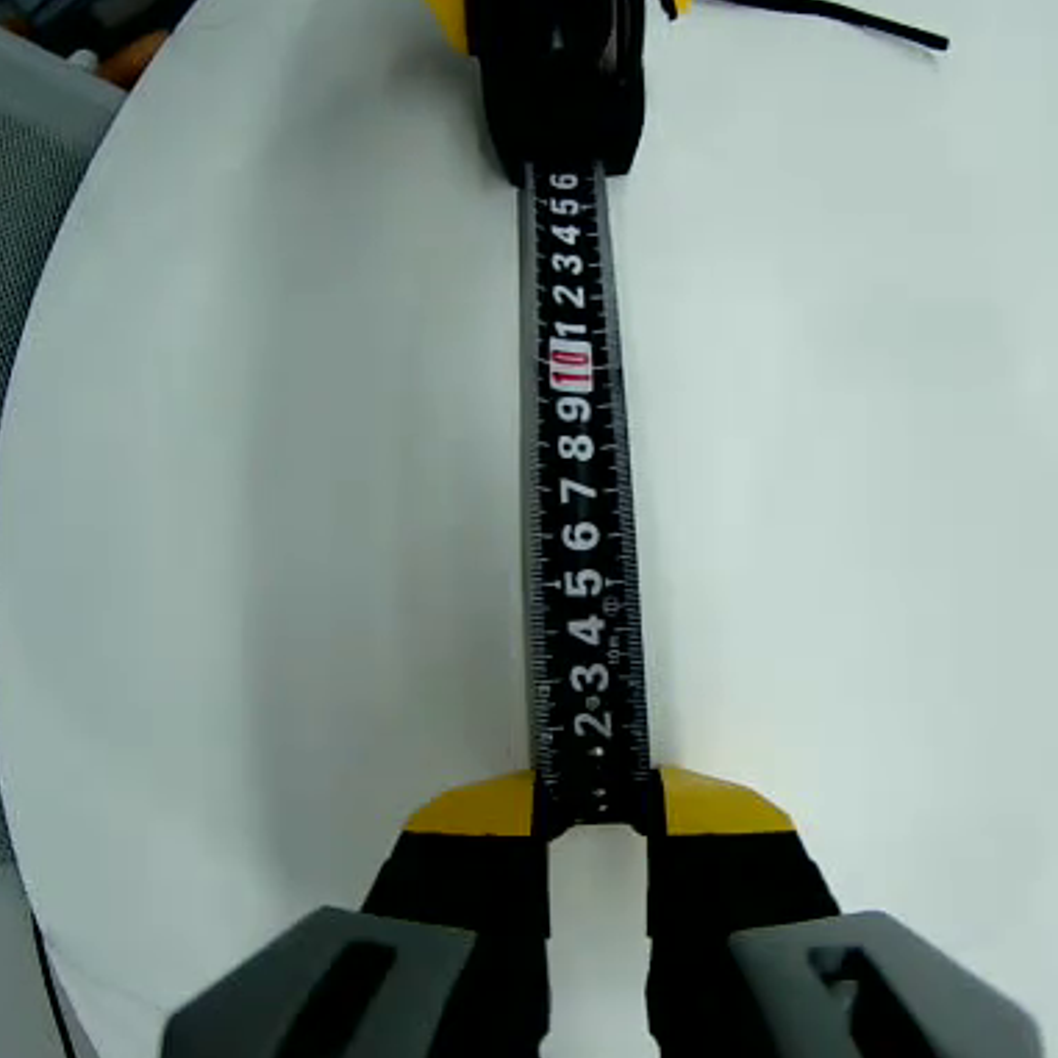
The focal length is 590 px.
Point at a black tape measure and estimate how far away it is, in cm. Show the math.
Pixel: (581, 578)
Edges: (527, 499), (632, 492)
Apparent size = sqrt((632 - 527)^2 + (499 - 492)^2) = 105 px
Physical size ≈ 2.3 cm
Distance = focal length * physical size / apparent size = 590 * 2.3 / 105 = 12.9 cm
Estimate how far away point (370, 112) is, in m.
0.17
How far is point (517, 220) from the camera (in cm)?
14.5
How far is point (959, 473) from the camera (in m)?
0.14
